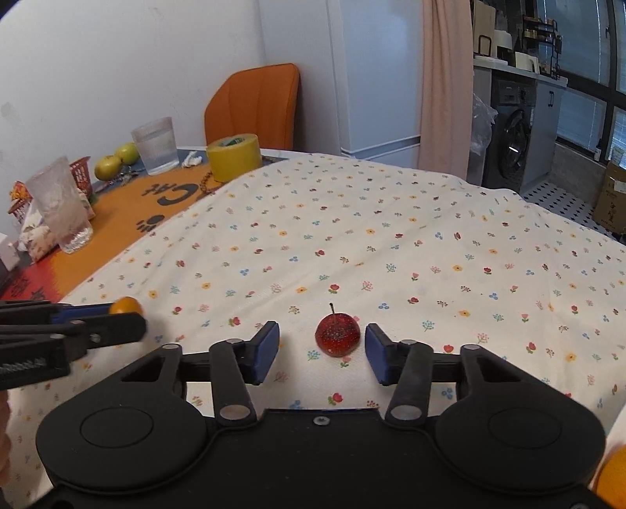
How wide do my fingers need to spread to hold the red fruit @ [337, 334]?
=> 2.6 centimetres
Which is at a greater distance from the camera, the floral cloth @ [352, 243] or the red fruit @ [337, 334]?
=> The floral cloth
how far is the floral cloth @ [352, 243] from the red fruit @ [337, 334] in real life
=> 10.4 centimetres
